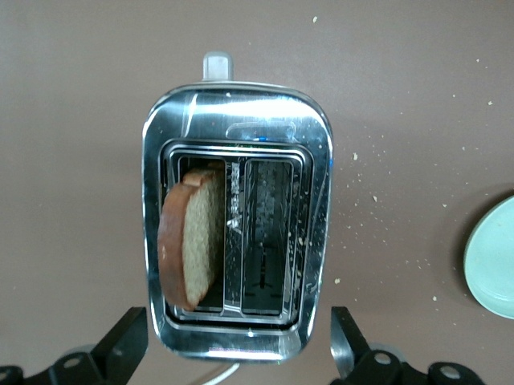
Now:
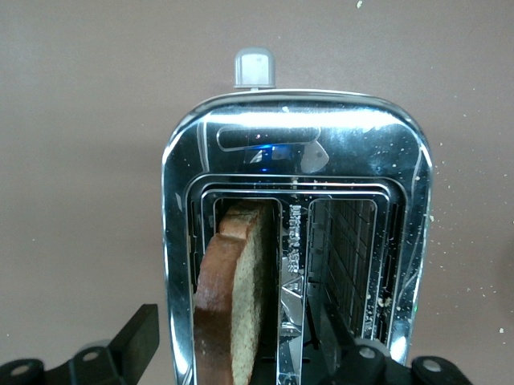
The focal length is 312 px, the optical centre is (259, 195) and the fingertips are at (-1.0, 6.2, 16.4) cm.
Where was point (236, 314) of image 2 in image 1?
[188, 235]
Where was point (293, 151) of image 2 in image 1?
[233, 124]
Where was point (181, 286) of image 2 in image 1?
[154, 222]
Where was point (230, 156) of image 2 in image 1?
[190, 126]
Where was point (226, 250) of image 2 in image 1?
[183, 189]
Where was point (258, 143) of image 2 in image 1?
[209, 117]
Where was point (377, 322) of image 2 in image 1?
[298, 257]
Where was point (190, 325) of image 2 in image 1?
[157, 247]
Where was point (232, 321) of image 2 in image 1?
[184, 238]
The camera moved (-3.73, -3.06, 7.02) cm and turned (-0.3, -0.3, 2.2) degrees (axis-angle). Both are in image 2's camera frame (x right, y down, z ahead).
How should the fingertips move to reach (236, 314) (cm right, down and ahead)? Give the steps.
In image 1: (188, 235)
Lens distortion: small
With the camera's turn undone = (188, 235) rotated by (0.3, 0.3, -2.2) degrees = (191, 236)
Disparity in y = 236 - 314 = -78 px
Pixels from centre = 236 - 195 = 41 px
Depth = (focal length * move down - pixels from centre * move ahead) / disparity = (312 * (-3.06) - 41 * 7.02) / (-78) = (-954.72 - 287.82) / (-78) = -1242.54 / (-78) = 15.9 cm
Right of the camera = (x - centre x) * depth / focal length = (236 - 259) * 15.9 / 312 = -1.2 cm
Down from the camera = (y - centre y) * depth / focal length = (314 - 195) * 15.9 / 312 = 6.1 cm
From the fingertips = (right, down, depth) - fingertips = (-1.2, 6.1, 15.9) - (-1.0, 6.2, 16.4) = (-0.2, -0.1, -0.5) cm
If I closed now, would that point be between the fingertips? yes
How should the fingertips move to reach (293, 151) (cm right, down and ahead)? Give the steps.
In image 1: (233, 124)
Lens distortion: small
With the camera's turn undone = (233, 124) rotated by (0.3, 0.3, -2.2) degrees = (232, 123)
Disparity in x = 232 - 293 = -61 px
Pixels from centre = 232 - 259 = -27 px
Depth = (focal length * move right - pixels from centre * move ahead) / disparity = (312 * (-3.73) - (-27) * 7.02) / (-61) = (-1163.76 - (-189.54)) / (-61) = -974.22 / (-61) = 16.0 cm
Right of the camera = (x - centre x) * depth / focal length = (293 - 259) * 16.0 / 312 = 1.7 cm
Down from the camera = (y - centre y) * depth / focal length = (151 - 195) * 16.0 / 312 = -2.3 cm
From the fingertips = (right, down, depth) - fingertips = (1.7, -2.3, 16.0) - (-1.0, 6.2, 16.4) = (2.7, -8.5, -0.4) cm
If I closed now, would that point be between the fingertips? no
